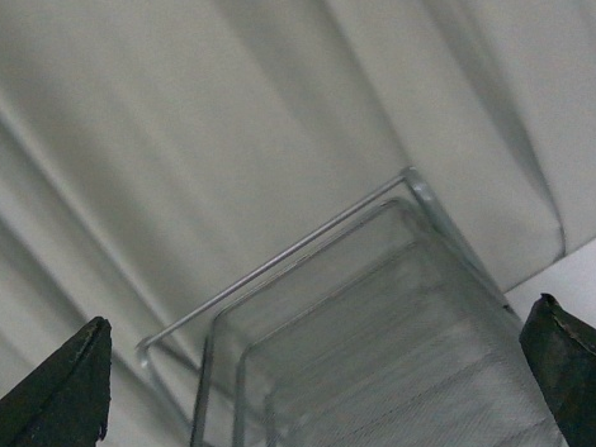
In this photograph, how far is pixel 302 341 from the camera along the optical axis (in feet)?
1.967

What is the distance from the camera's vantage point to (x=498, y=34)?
18.74 inches

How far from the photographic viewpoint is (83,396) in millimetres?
82

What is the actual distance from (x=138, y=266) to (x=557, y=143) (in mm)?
452

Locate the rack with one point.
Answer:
[381,377]

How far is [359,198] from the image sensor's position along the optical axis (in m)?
0.541

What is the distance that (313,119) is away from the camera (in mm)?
506

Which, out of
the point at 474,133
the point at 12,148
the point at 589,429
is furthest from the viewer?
the point at 474,133

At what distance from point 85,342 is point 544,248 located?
59.1cm

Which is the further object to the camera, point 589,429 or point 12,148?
point 12,148

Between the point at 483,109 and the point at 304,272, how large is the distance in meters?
0.253

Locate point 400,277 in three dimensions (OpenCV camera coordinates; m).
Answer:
(0.113, 0.061, 0.581)

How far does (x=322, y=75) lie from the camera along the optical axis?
19.44 inches

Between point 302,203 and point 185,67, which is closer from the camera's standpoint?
point 185,67

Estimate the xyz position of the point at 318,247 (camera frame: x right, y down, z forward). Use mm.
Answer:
(22, 26, 558)

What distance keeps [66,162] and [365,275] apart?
341 millimetres

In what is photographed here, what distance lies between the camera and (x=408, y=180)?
0.423m

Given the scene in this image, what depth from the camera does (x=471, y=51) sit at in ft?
1.615
